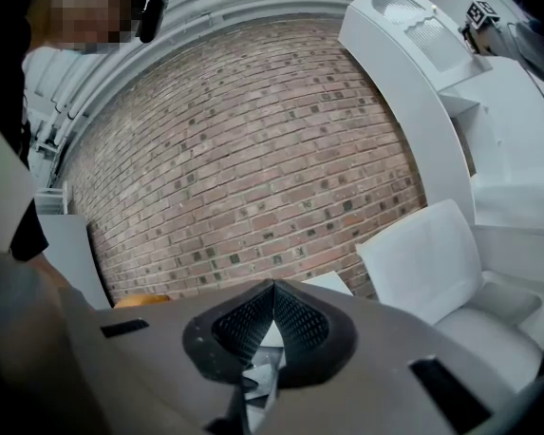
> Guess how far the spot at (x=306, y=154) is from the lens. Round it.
57 cm
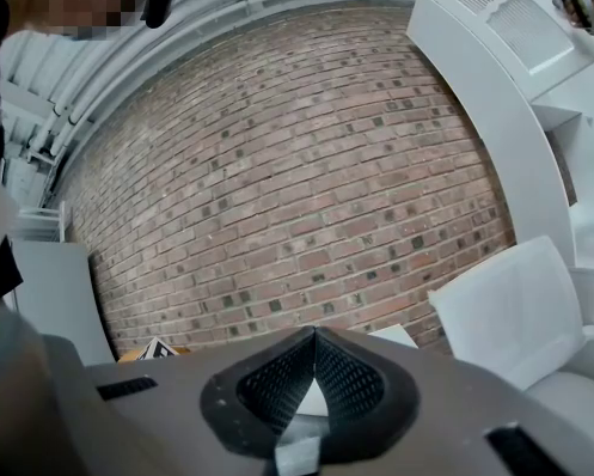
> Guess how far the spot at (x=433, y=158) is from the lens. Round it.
53 cm
